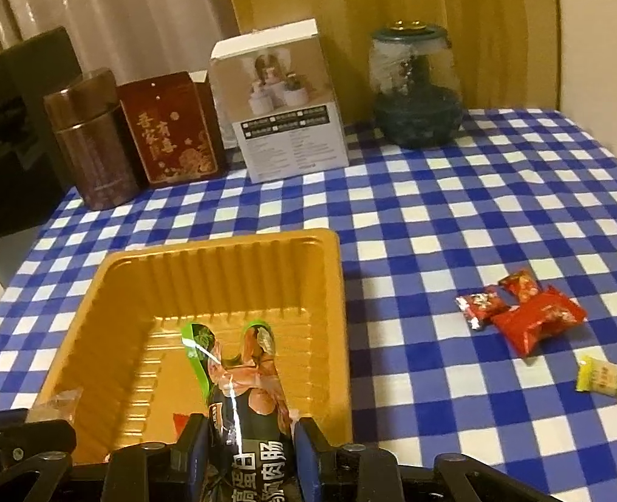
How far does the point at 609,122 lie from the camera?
1.815 ft

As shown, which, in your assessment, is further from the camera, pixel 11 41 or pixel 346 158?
pixel 11 41

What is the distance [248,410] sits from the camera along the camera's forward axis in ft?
0.437

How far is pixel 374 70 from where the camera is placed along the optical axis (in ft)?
1.903

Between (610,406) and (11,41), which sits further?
(11,41)

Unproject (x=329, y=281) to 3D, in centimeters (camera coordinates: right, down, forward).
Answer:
(1.6, 2.3, 33.8)

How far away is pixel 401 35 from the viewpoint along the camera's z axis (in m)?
0.536

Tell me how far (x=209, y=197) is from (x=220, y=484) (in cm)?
52.1

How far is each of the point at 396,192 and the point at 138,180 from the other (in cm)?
37.7

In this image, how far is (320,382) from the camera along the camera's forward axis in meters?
0.294

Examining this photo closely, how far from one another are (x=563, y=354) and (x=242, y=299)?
0.928 ft

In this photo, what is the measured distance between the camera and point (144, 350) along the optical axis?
0.388 meters

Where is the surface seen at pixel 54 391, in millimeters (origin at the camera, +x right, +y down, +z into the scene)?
(-180, 96, 275)

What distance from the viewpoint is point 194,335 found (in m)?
0.167

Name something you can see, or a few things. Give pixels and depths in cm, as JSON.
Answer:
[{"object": "dark sausage pack", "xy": [247, 433], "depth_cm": 12.6}]

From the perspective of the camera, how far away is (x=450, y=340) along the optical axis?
34.6 centimetres

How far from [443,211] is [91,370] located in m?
0.388

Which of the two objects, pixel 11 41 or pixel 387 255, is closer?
pixel 387 255
